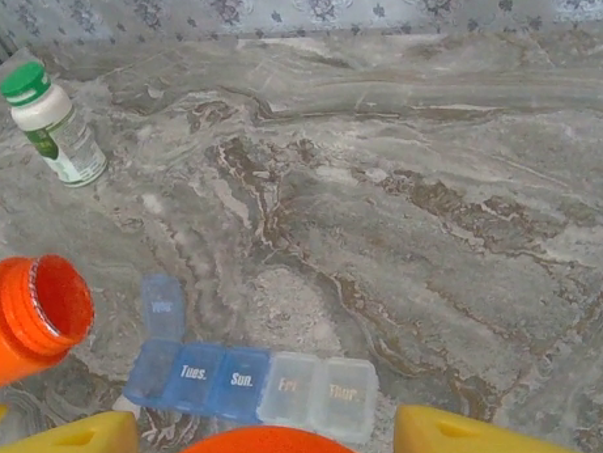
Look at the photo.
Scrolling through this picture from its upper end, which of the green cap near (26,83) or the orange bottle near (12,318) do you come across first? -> the green cap
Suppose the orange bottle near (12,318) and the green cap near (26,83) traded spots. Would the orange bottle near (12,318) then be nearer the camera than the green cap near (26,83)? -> no
